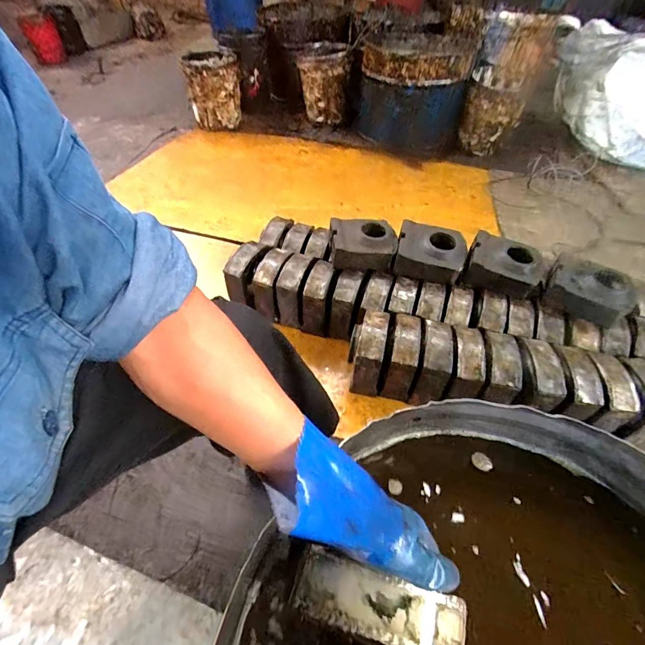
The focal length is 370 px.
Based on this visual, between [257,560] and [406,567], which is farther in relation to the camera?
[257,560]

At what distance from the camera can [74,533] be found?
723mm

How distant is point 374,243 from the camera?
103.0cm

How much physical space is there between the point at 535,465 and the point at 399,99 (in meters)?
2.042

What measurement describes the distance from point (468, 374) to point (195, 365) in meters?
0.694

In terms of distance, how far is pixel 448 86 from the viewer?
1.776 meters

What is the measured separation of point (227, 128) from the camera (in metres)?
2.327

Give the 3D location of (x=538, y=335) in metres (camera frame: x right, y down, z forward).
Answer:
(0.560, 0.035, 0.946)

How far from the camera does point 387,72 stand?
6.057ft

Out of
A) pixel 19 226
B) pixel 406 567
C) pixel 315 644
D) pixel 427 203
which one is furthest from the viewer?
pixel 427 203

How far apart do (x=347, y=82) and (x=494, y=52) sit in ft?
2.566

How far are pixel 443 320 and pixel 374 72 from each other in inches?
62.52

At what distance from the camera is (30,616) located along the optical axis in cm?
63.2

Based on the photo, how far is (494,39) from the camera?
5.989 feet

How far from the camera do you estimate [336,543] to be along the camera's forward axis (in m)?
0.281

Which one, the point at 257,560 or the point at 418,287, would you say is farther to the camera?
the point at 418,287

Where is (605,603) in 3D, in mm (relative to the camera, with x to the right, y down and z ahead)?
(325, 323, 420)

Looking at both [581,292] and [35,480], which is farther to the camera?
[581,292]

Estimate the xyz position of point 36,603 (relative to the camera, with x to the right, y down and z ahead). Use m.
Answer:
(-0.504, 0.495, 0.643)

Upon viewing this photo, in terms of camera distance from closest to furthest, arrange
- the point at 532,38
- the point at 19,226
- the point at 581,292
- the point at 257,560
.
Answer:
the point at 19,226 < the point at 257,560 < the point at 581,292 < the point at 532,38

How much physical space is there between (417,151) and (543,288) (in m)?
1.636

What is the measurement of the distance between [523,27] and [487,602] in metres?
2.430

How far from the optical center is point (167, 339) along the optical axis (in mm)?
295
